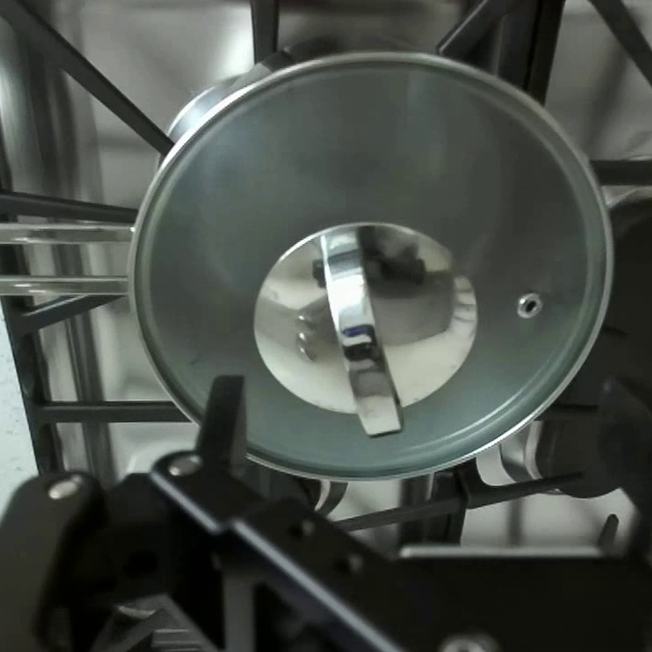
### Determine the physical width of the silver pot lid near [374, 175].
16.4 centimetres.

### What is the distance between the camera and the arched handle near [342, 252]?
21.1 centimetres.

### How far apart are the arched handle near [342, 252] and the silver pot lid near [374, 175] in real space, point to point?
2.6 centimetres.

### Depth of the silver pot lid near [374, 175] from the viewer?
20.9 centimetres.

